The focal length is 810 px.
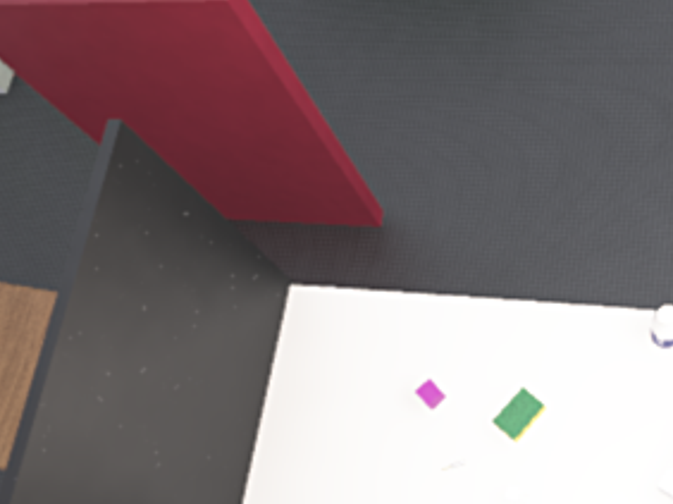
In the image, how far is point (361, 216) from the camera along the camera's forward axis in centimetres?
237.1

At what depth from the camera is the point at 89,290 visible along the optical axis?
112.1 centimetres

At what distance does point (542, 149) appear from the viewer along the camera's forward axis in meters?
2.334

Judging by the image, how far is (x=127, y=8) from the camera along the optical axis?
5.627 feet

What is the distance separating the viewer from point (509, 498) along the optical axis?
4.280 feet
